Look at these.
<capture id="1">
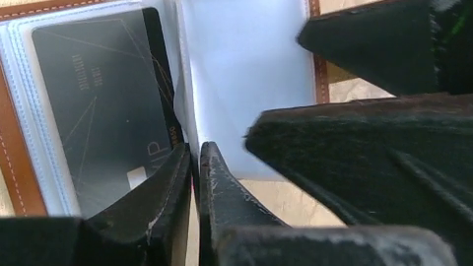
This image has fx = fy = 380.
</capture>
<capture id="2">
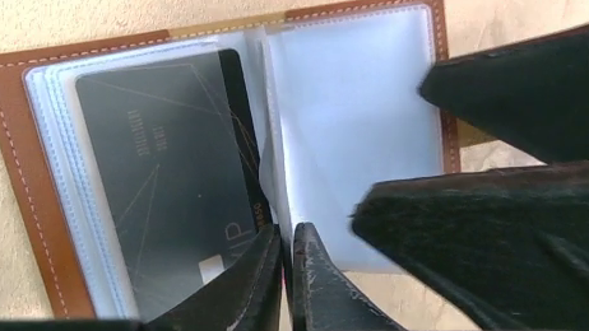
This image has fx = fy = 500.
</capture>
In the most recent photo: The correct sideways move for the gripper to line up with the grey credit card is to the left.
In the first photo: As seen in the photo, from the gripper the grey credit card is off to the left.
